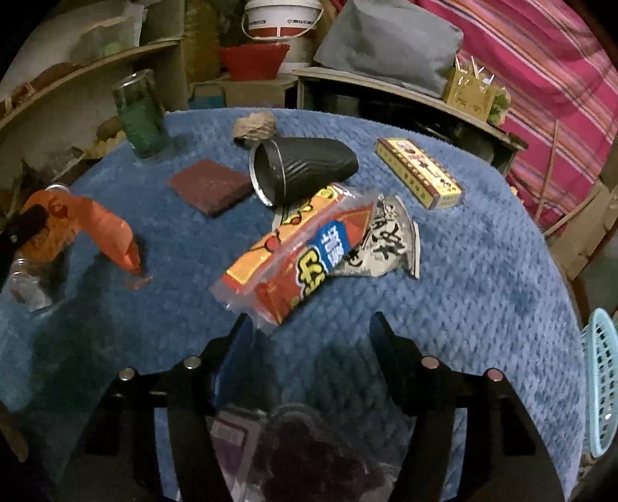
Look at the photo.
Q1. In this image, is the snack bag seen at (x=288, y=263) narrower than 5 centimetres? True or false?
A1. True.

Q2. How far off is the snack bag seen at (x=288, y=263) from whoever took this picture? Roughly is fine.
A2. 12 centimetres.

